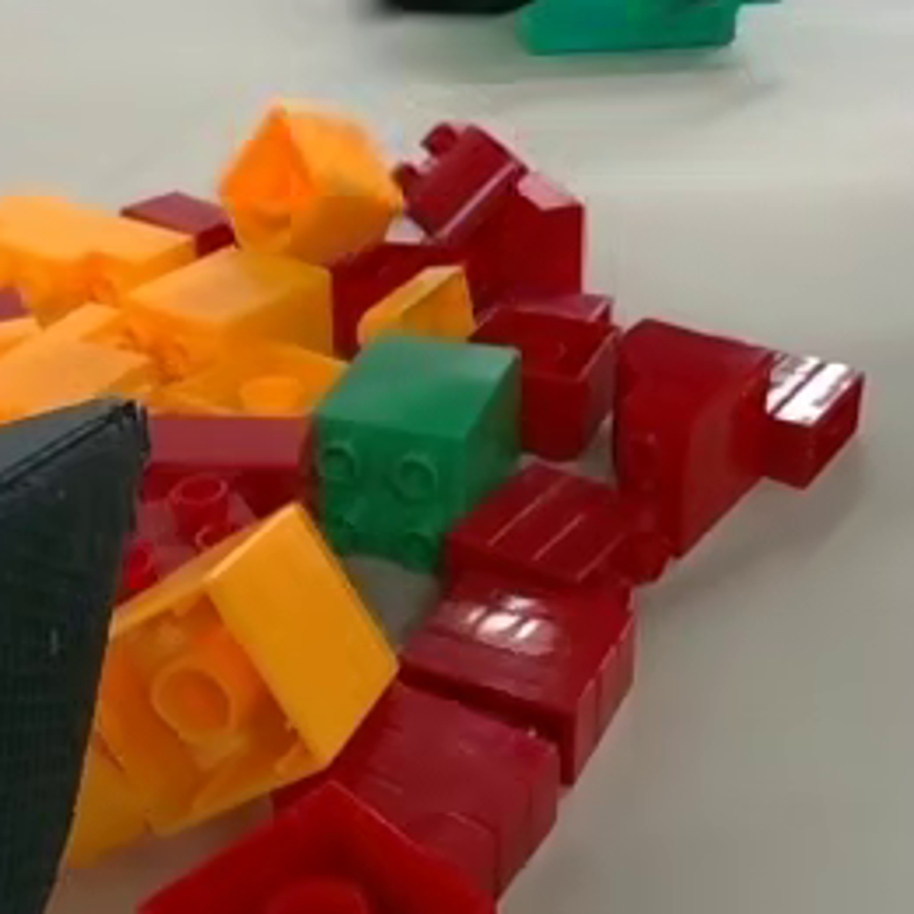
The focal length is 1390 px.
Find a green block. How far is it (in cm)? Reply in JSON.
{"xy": [418, 432], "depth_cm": 25.2}
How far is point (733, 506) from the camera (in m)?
0.29
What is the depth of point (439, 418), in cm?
25.6
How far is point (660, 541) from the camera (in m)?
0.27
